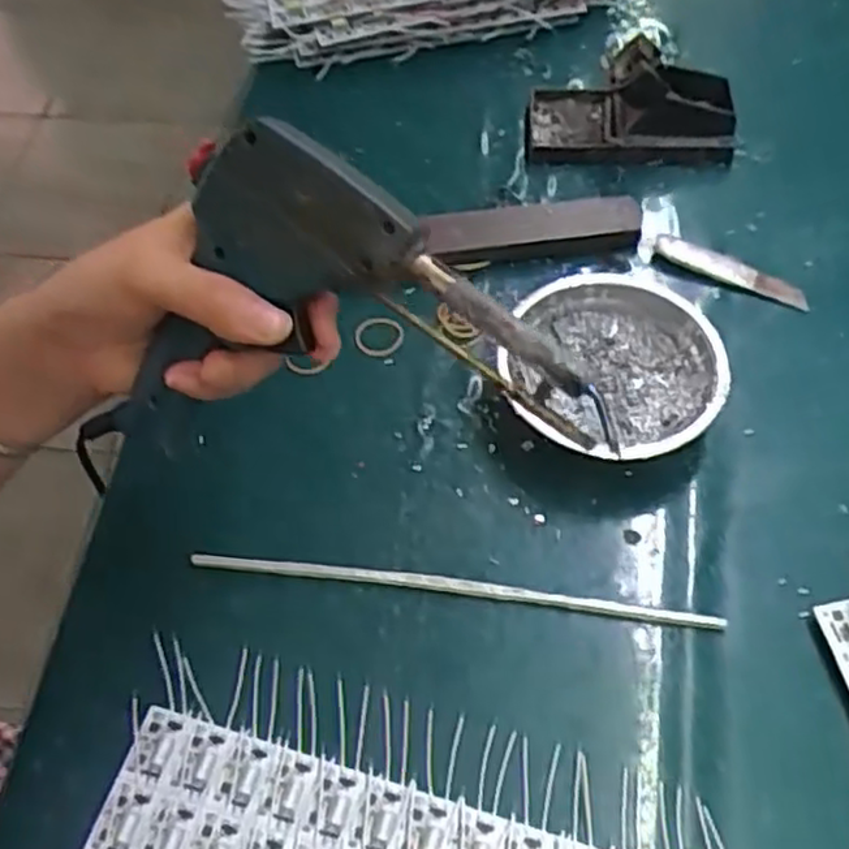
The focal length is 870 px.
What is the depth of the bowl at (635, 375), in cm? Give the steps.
Opposite edges: (496, 366), (731, 368)
Physical size ~ 14.1 cm
Size in pixels = sqrt((731 - 496)**2 + (368 - 366)**2) = 235 px
Distance from the camera = focal length * physical size / size in pixels = 870 * 14.1 / 235 = 52.2 cm
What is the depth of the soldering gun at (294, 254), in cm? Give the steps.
Opposite edges: (74, 444), (619, 444)
Physical size ~ 21.1 cm
Size in pixels = 619 - 74 = 545 px
Distance from the camera = focal length * physical size / size in pixels = 870 * 21.1 / 545 = 33.7 cm
